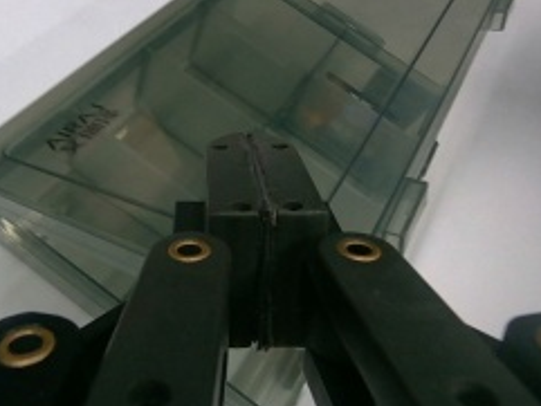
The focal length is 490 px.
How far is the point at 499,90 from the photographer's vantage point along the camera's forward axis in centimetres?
36.3

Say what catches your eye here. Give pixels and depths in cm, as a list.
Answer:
- box (185,95): 25.1 cm

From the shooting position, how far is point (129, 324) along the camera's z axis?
0.202 ft

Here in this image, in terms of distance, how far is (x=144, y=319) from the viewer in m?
0.062

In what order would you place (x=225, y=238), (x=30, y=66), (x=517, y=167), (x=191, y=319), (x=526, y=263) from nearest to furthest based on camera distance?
(x=191, y=319)
(x=225, y=238)
(x=30, y=66)
(x=526, y=263)
(x=517, y=167)

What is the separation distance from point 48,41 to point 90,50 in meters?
0.022

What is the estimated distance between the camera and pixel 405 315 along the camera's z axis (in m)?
0.067

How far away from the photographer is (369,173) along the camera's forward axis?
0.259m

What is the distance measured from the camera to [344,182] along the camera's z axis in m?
0.255

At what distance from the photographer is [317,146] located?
263mm

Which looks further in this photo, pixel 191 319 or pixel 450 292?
pixel 450 292

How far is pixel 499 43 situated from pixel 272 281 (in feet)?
1.254

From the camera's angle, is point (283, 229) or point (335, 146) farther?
point (335, 146)

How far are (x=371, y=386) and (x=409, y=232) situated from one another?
0.209 m

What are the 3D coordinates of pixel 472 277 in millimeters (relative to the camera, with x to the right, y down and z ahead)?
(103, 38, 266)

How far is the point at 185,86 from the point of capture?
9.99 inches

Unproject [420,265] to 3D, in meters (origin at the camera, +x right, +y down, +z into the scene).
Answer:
(0.074, 0.032, 0.256)

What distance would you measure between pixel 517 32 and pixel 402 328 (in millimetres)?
427
